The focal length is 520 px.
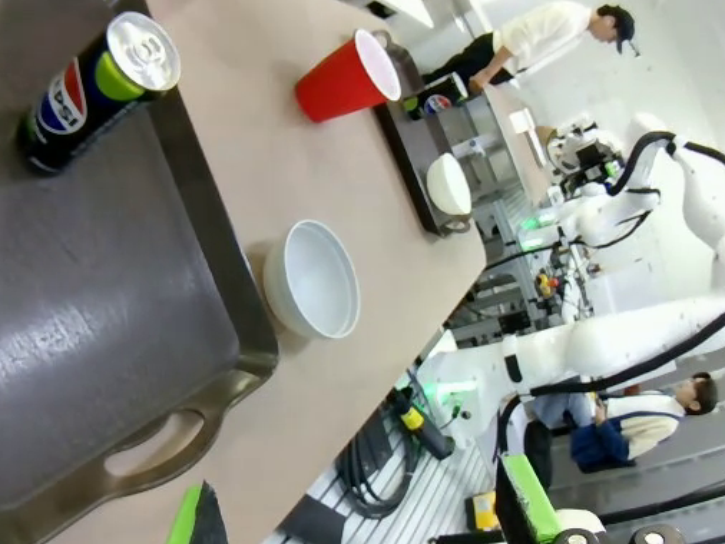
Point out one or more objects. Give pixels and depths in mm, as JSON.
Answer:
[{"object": "can", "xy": [96, 82], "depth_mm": 239}]

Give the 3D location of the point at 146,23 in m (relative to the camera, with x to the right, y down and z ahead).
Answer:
(-0.120, -0.143, 0.255)

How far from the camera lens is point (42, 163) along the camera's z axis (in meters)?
0.289

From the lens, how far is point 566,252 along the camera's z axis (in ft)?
9.268

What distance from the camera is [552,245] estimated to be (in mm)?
2566

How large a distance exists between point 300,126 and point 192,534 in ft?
1.812

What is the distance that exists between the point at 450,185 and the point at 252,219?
0.460 m

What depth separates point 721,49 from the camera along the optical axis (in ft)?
10.871

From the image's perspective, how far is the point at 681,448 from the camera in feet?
10.953

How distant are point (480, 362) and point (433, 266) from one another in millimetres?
335

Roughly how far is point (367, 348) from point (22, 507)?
1.381 feet

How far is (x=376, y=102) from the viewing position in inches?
22.58

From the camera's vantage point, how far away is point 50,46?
0.318 m

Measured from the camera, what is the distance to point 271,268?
0.440 metres

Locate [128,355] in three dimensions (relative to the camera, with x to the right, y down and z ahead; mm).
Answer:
(-158, 57, 324)

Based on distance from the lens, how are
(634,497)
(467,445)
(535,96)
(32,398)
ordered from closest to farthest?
(32,398) → (467,445) → (634,497) → (535,96)

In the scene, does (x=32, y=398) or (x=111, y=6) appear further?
(x=111, y=6)

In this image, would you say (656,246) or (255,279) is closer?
(255,279)
